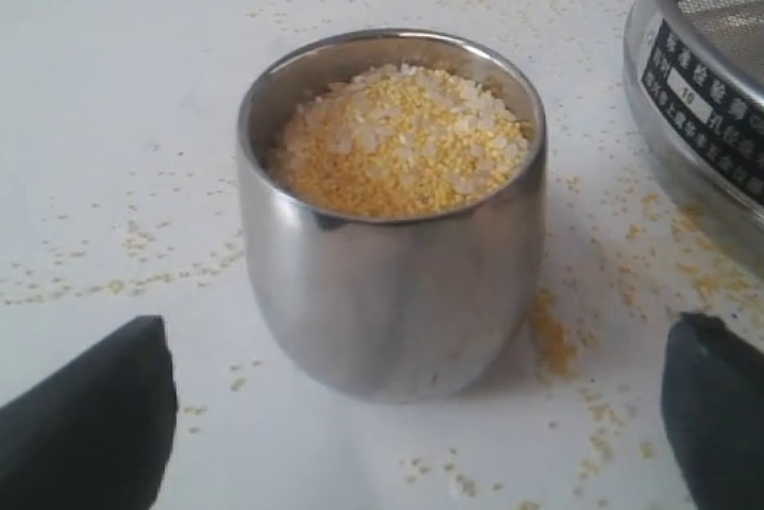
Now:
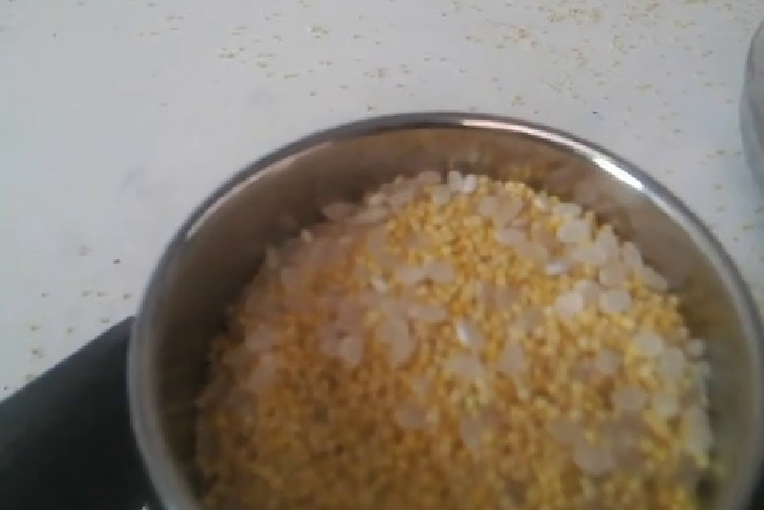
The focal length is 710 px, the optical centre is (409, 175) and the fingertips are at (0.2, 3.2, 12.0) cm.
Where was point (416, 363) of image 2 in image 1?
[378, 152]
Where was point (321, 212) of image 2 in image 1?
[328, 86]
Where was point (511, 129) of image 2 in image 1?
[436, 37]
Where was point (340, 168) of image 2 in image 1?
[338, 62]
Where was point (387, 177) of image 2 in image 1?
[365, 68]
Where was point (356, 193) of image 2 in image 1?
[347, 77]
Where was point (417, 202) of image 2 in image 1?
[382, 80]
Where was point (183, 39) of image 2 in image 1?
[216, 3]
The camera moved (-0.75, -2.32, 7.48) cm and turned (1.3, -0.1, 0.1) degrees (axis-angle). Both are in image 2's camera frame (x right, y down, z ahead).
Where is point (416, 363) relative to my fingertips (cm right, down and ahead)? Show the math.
Match in image 1: (378, 152)
Lens distortion: small
Corrected for the turn = (378, 152) rotated by (-1.3, 0.1, -0.1) degrees = (379, 168)
Parallax in y = 168 − 363 = -195 px
Pixels from centre = 168 − 175 = -7 px
Depth = (focal length × move down − pixels from centre × move ahead) / parallax = (710 × (-2.32) − (-7) × 7.48) / (-195) = (-1647.2 − (-52.36)) / (-195) = -1594.84 / (-195) = 8.2 cm
Right of the camera = (x − centre x) × depth / focal length = (416 − 409) × 8.2 / 710 = 0.1 cm
Down from the camera = (y − centre y) × depth / focal length = (363 − 175) × 8.2 / 710 = 2.2 cm
Offset = (right, down, depth) − fingertips = (0.1, 2.2, 8.2) − (0.2, 3.2, 12.0) = (-0.1, -1.0, -3.8) cm
Would the fingertips close on that exact spot? no
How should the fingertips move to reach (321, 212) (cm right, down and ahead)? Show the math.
Match in image 1: (328, 86)
Lens distortion: small
Corrected for the turn = (328, 86) rotated by (-1.3, 0.1, -0.1) degrees = (329, 102)
Parallax in y = 102 − 212 = -110 px
Pixels from centre = 102 − 175 = -73 px
Depth = (focal length × move down − pixels from centre × move ahead) / parallax = (710 × (-2.32) − (-73) × 7.48) / (-110) = (-1647.2 − (-546.04)) / (-110) = -1101.16 / (-110) = 10.0 cm
Right of the camera = (x − centre x) × depth / focal length = (321 − 409) × 10.0 / 710 = -1.2 cm
Down from the camera = (y − centre y) × depth / focal length = (212 − 175) × 10.0 / 710 = 0.5 cm
Offset = (right, down, depth) − fingertips = (-1.2, 0.5, 10.0) − (0.2, 3.2, 12.0) = (-1.4, -2.7, -2.0) cm
Would the fingertips close on that exact spot? no
